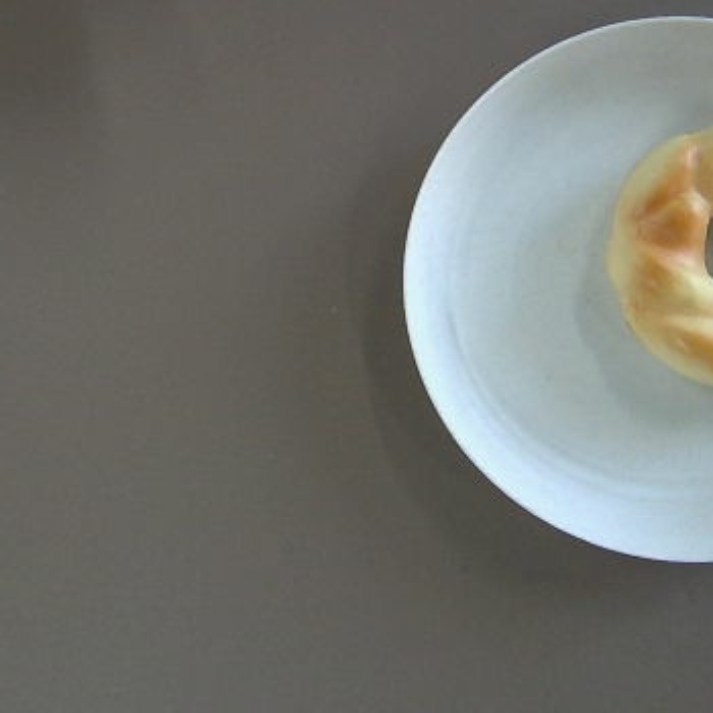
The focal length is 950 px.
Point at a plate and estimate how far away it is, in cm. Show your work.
Pixel: (661, 467)
Opposite edges: (682, 19), (682, 559)
Size in pixels = 559 - 19 = 540 px
Physical size ≈ 20.2 cm
Distance = focal length × physical size / size in pixels = 950 × 20.2 / 540 = 35.5 cm
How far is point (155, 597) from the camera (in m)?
0.381
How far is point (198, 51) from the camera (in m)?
0.405
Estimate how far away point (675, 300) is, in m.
0.343
